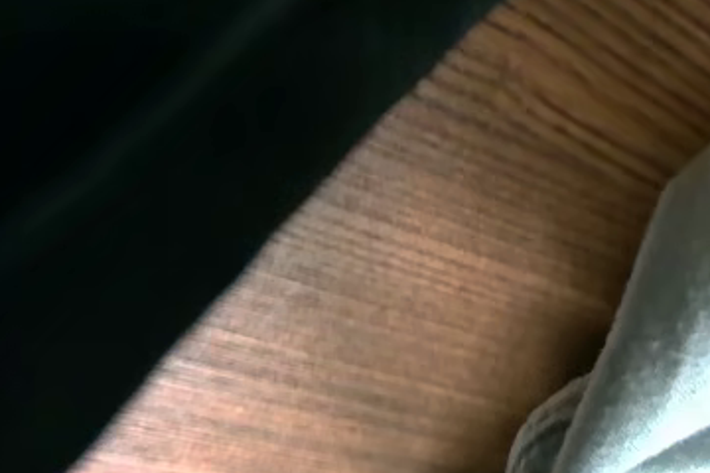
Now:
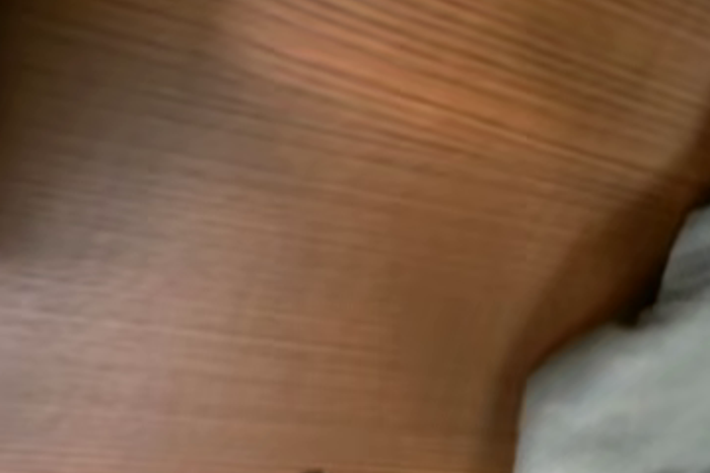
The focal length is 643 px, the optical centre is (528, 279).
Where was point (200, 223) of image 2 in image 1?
[403, 286]
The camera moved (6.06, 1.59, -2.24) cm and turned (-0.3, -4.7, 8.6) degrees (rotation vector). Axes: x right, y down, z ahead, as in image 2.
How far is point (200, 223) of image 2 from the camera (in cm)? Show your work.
In image 1: (403, 286)
Lens distortion: small
With the camera's turn undone = (403, 286) rotated by (0.3, 4.7, -8.6) degrees = (459, 297)
Parallax in x = 459 - 200 = 259 px
Pixels from centre = 459 - 528 = -69 px
Depth = (focal length · move right - pixels from centre · move ahead) / parallax = (643 · 6.06 - (-69) · (-2.24)) / 259 = (3896.58 - 154.56) / 259 = 3742.02 / 259 = 14.4 cm
